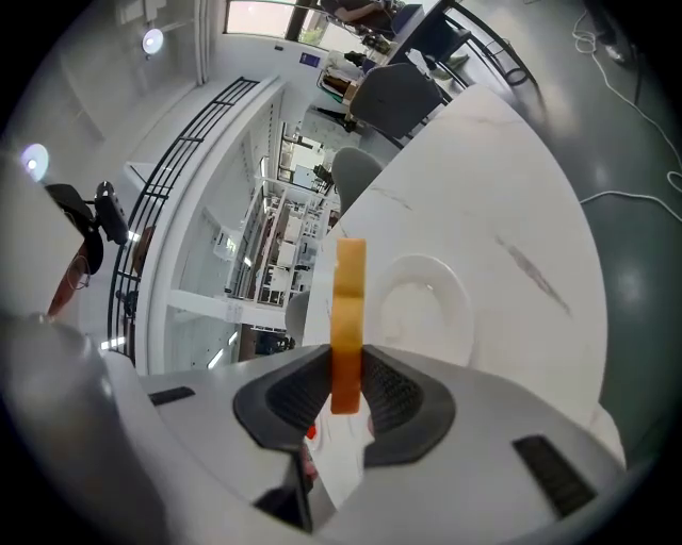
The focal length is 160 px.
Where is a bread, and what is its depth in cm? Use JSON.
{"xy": [348, 299], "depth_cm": 10.4}
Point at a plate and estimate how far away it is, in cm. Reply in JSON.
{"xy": [432, 310], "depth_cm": 13.1}
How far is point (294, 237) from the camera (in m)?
2.301
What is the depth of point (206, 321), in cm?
319.9
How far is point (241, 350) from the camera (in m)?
4.545
